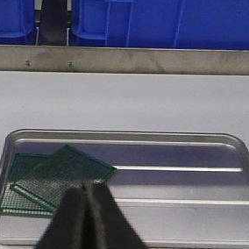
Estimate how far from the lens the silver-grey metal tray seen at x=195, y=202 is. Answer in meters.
Roughly 0.383 m
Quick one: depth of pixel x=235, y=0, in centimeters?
Roughly 55.5 cm
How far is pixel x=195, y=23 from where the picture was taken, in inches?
Roughly 22.5 in
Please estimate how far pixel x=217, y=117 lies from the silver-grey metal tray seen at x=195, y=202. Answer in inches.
Roughly 6.1 in
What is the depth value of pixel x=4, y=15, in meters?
Roughly 0.535 m
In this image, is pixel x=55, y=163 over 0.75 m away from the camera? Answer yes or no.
No
